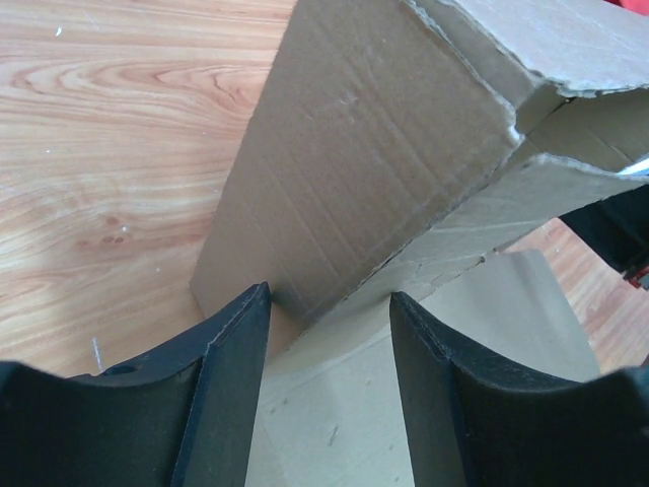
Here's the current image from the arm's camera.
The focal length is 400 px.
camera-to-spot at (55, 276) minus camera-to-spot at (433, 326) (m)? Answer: ~0.084m
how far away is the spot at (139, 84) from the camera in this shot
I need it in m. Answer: ~0.251m
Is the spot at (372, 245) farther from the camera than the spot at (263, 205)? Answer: no
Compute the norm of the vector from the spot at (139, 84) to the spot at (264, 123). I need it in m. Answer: ~0.174m
